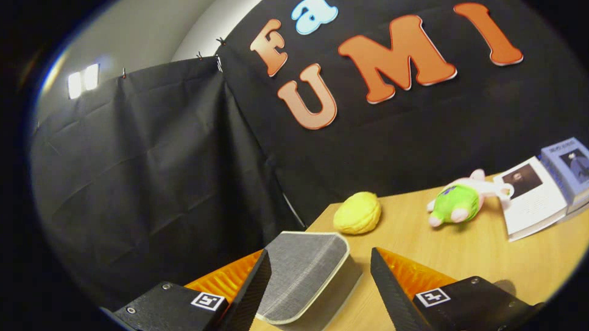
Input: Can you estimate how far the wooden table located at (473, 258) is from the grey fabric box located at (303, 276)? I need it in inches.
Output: ~14.8 in
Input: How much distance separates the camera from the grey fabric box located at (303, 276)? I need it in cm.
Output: ~30.4 cm
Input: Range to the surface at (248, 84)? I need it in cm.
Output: ~112.9 cm
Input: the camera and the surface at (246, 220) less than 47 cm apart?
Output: no
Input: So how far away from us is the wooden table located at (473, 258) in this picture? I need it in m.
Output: ~0.252 m
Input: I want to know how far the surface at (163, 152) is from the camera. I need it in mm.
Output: ~893 mm
